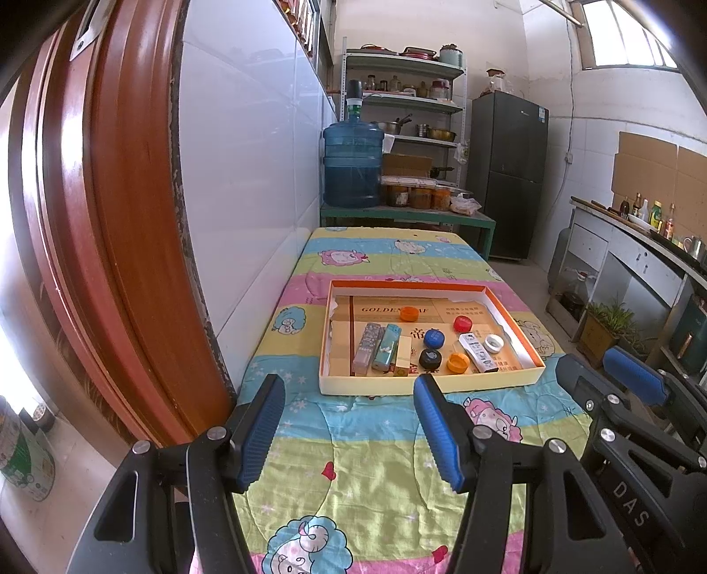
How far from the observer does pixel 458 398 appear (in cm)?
29.5

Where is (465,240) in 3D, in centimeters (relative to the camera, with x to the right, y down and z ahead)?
(106.4, -62.5, 228.5)

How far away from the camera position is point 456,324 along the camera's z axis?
40.1cm

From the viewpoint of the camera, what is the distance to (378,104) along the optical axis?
1839mm

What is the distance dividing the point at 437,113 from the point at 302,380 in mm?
2540

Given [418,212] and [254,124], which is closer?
[254,124]

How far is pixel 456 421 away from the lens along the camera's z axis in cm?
8.2

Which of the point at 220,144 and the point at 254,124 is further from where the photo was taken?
the point at 254,124

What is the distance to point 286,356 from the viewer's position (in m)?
0.355

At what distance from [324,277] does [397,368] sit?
0.956 feet

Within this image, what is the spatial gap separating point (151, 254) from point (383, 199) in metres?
1.139

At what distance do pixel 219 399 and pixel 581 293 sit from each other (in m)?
1.789

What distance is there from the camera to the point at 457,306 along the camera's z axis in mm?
467

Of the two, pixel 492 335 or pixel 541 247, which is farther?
pixel 541 247

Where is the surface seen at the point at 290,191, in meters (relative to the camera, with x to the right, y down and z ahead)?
(-0.133, -0.259, 0.551)

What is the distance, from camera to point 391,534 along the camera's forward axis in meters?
0.168

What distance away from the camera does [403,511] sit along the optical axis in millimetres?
186

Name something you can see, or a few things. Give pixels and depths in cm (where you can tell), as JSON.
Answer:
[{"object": "blue water jug", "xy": [352, 165]}, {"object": "white tube", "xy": [476, 350], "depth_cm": 34.7}, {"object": "shallow orange-rimmed cardboard tray", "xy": [503, 319], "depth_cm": 40.9}, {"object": "dark fridge", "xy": [507, 176], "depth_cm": 171.3}]
